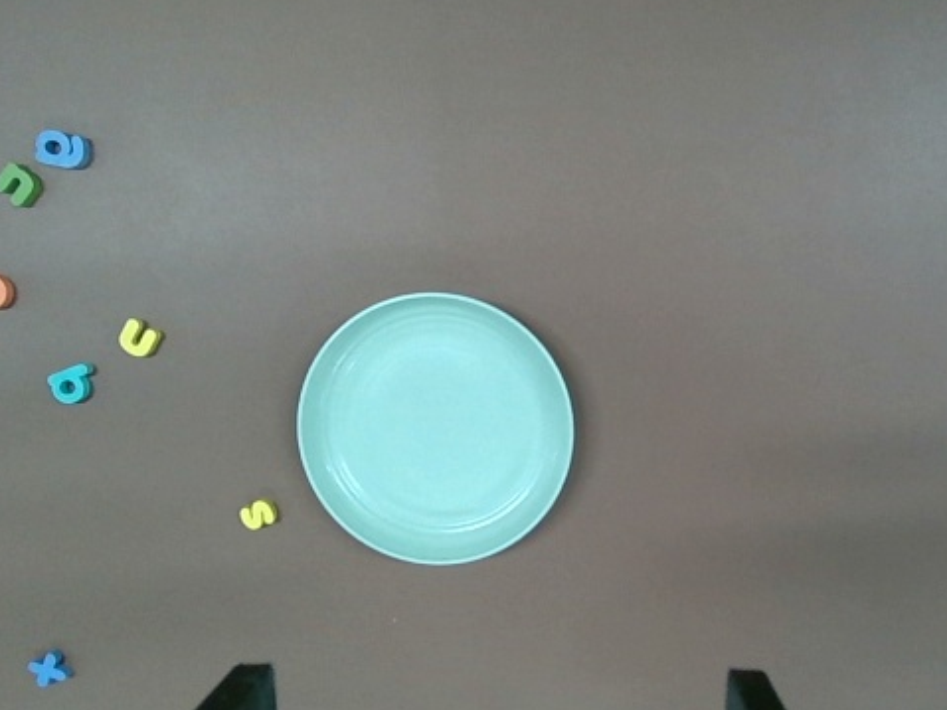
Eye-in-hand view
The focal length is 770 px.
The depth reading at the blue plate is 22 inches.
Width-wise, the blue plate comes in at 8 inches.
